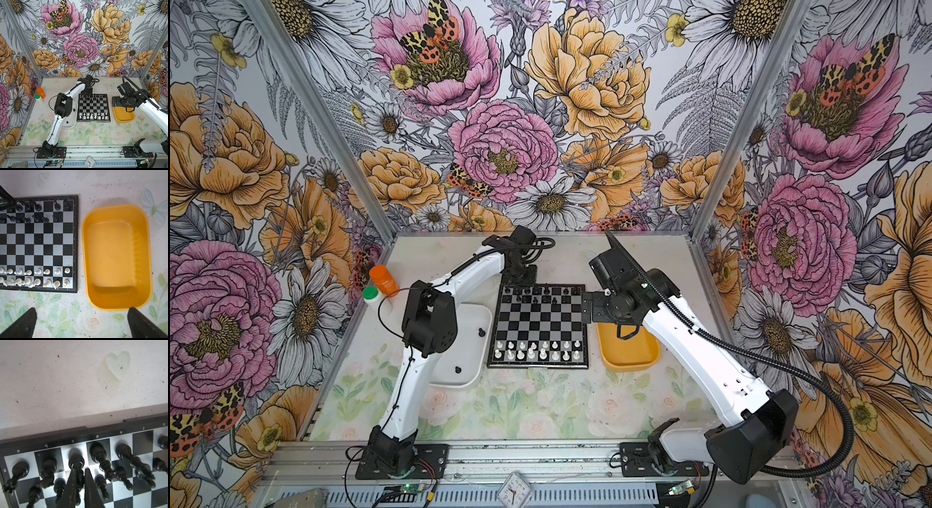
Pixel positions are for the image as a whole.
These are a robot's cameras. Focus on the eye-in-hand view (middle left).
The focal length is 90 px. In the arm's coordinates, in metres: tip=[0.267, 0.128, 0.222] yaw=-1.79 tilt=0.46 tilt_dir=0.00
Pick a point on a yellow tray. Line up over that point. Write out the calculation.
Yellow tray: pixel (110, 257)
Spot straight below the gripper: (87, 278)
Offset right in the picture ≈ 0.070 m
Offset up in the picture ≈ 0.049 m
Picture right, in the arm's axes = (cos(yaw), sin(yaw)) = (cos(-1.79), sin(-1.79)) = (-0.217, -0.976)
Picture up, in the arm's axes = (-sin(yaw), cos(yaw)) = (0.976, -0.217)
Move = offset right × picture right + offset up × picture up = 0.070 × (-0.217, -0.976) + 0.049 × (0.976, -0.217) = (0.033, -0.079) m
Target = tip + move = (0.267, 0.128) + (0.033, -0.079) = (0.300, 0.049) m
Length of the move = √(0.033² + (-0.079)²) = 0.086 m
Already lined up (within 0.02 m)? 0.086 ≥ 0.02, so no
